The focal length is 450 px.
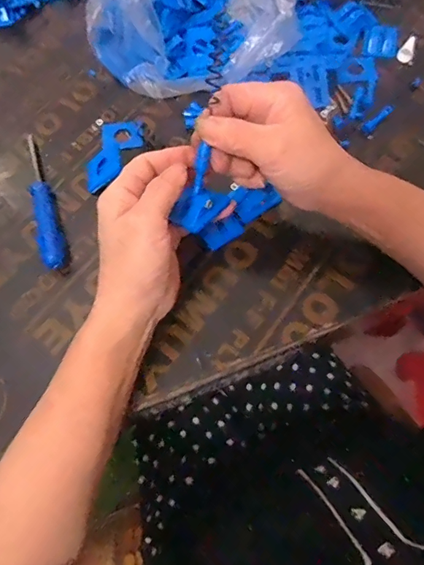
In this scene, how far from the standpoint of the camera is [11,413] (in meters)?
0.364

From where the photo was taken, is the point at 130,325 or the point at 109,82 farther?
the point at 109,82

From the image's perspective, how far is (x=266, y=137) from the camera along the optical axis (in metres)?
0.300

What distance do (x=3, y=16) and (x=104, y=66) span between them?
0.499 feet

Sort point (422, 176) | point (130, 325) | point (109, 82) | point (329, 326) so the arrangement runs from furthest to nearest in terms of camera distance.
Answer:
point (109, 82) > point (422, 176) > point (329, 326) > point (130, 325)

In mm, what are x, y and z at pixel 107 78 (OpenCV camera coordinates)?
(-115, -224, 483)

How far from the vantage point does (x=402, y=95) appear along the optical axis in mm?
450

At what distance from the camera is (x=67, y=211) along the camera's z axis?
42.9 centimetres

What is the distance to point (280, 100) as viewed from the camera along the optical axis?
0.307m

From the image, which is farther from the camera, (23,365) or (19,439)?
(23,365)

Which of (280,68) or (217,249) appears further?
(280,68)

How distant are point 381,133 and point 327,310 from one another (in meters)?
0.193

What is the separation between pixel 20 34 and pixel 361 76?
39.3cm

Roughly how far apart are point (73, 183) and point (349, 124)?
10.97 inches

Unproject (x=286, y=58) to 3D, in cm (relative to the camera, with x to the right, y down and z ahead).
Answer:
(7.8, -23.5, 46.3)

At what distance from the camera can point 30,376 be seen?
37.6cm

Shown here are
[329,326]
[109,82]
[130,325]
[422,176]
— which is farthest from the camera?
[109,82]

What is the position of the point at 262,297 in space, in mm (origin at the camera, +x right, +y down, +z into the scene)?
(43, 12, 390)

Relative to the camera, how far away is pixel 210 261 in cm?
39.7

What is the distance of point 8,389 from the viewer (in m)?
0.370

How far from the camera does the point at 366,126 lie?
0.441 m

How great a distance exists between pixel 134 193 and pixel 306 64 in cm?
25.6

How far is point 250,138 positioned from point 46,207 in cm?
21.2
